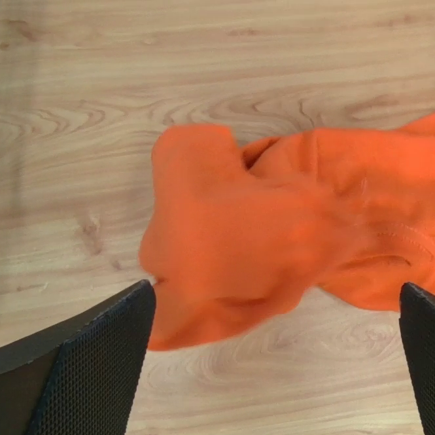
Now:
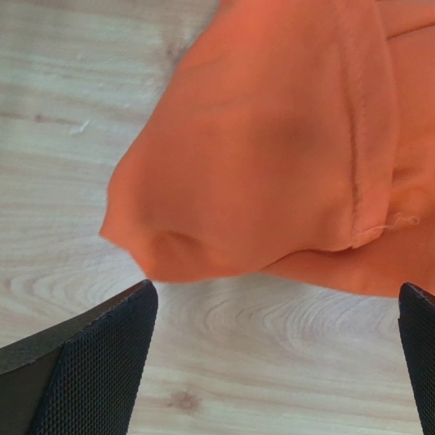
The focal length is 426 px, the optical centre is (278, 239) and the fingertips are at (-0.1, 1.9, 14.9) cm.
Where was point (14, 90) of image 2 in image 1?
[1, 278]
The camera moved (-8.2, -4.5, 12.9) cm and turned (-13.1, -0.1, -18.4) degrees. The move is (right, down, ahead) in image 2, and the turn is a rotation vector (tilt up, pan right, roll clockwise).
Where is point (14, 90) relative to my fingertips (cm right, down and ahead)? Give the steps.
Match in image 1: (1, 278)
Lens distortion: small
With the camera's turn undone = (1, 278) rotated by (13.1, 0.1, 18.4) degrees = (12, 89)
Parallax in x = 12 − 14 = -2 px, too small to triangulate
Estimated depth ≈ 19.2 cm
Right of the camera ≈ -12.1 cm
Down from the camera ≈ -6.8 cm
From the fingertips = (right, down, depth) − fingertips = (-12.1, -6.8, 19.2) − (-0.1, 1.9, 14.9) = (-12.0, -8.7, 4.3) cm
Would the fingertips close on that exact spot? no
